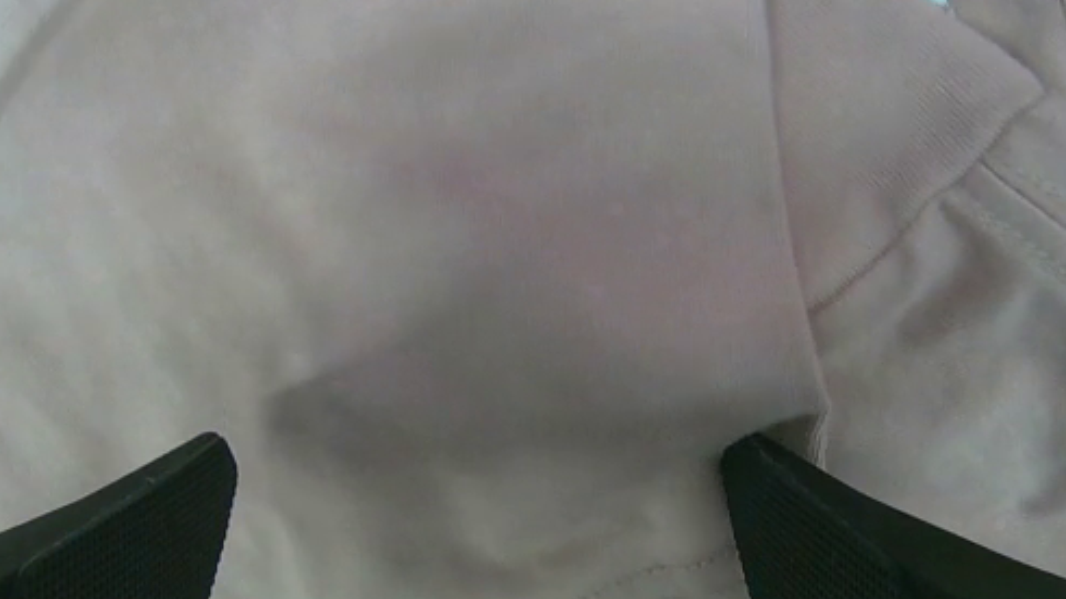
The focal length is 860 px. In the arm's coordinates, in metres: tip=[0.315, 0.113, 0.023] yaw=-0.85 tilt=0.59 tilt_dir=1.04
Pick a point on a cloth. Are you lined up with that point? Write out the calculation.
Cloth: at (474, 163)
Going straight down, the gripper lands at: (476, 447)
Gap right in the picture ≈ 0.001 m
Gap up in the picture ≈ 0.050 m
Picture right, in the arm's axes = (cos(yaw), sin(yaw)) = (cos(-0.85), sin(-0.85)) = (0.660, -0.751)
Picture up, in the arm's axes = (-sin(yaw), cos(yaw)) = (0.751, 0.660)
Move = gap right * picture right + gap up * picture up = 0.001 * (0.660, -0.751) + 0.050 * (0.751, 0.660) = (0.038, 0.032) m
Target = tip + move = (0.315, 0.113) + (0.038, 0.032) = (0.353, 0.145) m
Length of the move = sqrt(0.038^2 + 0.032^2) = 0.050 m
Lined up (within 0.02 m)? 0.050 >= 0.02, so no
